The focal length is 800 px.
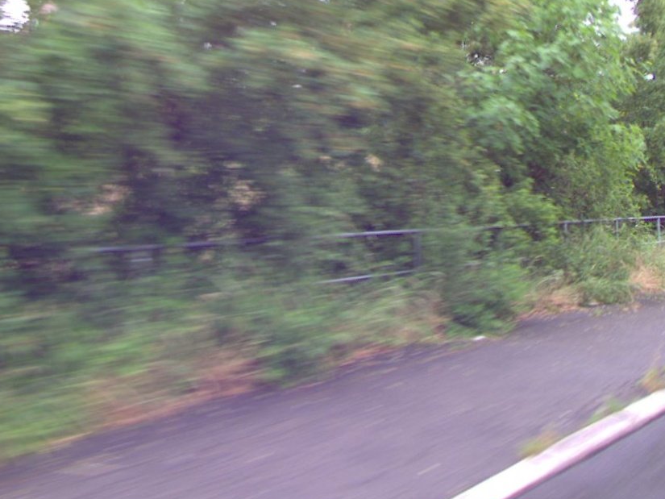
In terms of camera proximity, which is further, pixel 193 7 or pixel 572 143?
pixel 572 143

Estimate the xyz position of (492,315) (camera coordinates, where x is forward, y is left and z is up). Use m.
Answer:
(8.89, -1.66, -0.65)

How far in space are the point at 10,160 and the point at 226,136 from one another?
246cm

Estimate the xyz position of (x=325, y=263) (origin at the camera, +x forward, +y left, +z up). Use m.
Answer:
(7.24, 0.08, -0.11)

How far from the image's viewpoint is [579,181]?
1251 centimetres

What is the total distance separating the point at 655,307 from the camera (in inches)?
421

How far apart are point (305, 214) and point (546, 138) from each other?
5.44 metres

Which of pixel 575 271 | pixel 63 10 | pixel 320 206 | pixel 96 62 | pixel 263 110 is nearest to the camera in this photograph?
pixel 63 10

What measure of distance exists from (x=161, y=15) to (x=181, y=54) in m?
0.46

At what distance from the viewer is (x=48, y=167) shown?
532cm

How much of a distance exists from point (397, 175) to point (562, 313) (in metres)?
2.78

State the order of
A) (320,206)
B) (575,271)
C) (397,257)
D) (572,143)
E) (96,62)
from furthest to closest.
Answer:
(572,143) > (575,271) > (397,257) > (320,206) > (96,62)

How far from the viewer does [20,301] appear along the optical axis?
5587 mm

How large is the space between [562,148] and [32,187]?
26.5 feet

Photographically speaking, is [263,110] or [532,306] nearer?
[263,110]

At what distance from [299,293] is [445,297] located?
84.6 inches

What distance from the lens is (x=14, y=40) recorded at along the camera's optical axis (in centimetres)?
594

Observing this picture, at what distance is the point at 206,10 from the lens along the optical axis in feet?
19.1

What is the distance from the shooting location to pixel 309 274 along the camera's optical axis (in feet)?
26.8

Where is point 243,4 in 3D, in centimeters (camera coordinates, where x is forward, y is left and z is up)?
(629, 71, 189)

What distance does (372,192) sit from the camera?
348 inches

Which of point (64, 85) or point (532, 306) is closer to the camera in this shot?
point (64, 85)

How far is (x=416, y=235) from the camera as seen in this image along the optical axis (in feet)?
30.8
